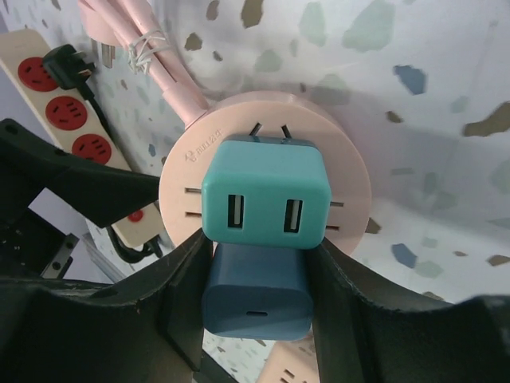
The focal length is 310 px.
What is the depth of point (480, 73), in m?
0.11
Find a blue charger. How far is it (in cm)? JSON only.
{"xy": [257, 298], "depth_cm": 11.2}
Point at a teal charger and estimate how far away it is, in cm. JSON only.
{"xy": [266, 191], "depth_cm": 10.0}
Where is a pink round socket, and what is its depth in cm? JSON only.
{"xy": [272, 109], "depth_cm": 12.9}
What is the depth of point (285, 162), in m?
0.11
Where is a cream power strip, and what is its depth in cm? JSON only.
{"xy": [69, 121], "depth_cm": 31.9}
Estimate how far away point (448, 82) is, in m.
0.12
